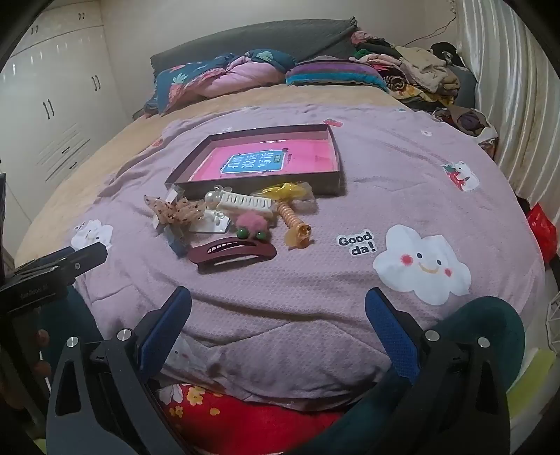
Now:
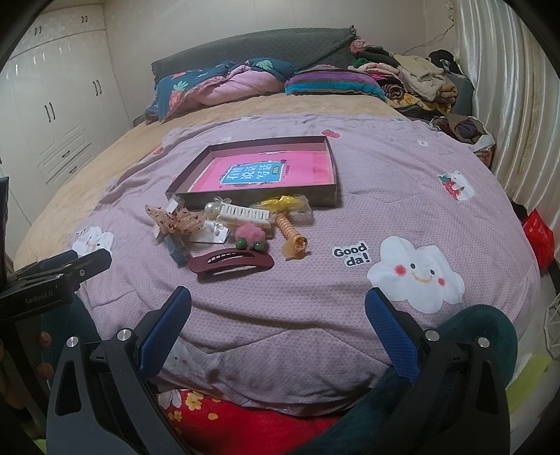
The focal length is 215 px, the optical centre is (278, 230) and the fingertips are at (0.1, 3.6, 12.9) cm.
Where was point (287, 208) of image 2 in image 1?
[289, 196]
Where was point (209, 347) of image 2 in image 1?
[210, 340]
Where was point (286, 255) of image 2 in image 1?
[289, 244]
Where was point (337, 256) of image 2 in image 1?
[341, 244]
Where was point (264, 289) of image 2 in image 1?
[265, 280]
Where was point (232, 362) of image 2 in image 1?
[233, 356]
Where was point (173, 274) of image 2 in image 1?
[173, 266]
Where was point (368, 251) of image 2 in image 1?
[374, 240]
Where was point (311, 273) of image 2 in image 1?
[314, 263]
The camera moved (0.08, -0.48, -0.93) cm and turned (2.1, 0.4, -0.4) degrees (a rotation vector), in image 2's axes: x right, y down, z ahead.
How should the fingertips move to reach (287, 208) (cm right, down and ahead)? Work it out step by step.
Same point in image 1: (289, 196)
Lens distortion: small
Corrected for the turn = (289, 196) rotated by (-2.1, -0.4, 0.4) degrees = (288, 204)
Parallax in y = 204 - 208 = -4 px, too small to triangulate
Depth ≈ 31.4 cm
Right of the camera = (x - centre x) · depth / focal length = (287 - 278) · 31.4 / 215 = 1.3 cm
Down from the camera = (y - centre y) · depth / focal length = (208 - 230) · 31.4 / 215 = -3.2 cm
From the fingertips = (right, down, depth) - fingertips = (1.3, -3.2, 31.4) - (0.1, 3.6, 12.9) = (1.2, -6.8, 18.5) cm
Between the fingers? no
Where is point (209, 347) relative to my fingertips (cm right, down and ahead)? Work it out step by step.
Same point in image 1: (210, 340)
Lens distortion: too large to triangulate
Depth ≈ 22.3 cm
Right of the camera ≈ -8.3 cm
Down from the camera ≈ 14.2 cm
From the fingertips = (right, down, depth) - fingertips = (-8.3, 14.2, 22.3) - (0.1, 3.6, 12.9) = (-8.4, 10.6, 9.4) cm
Between the fingers? no
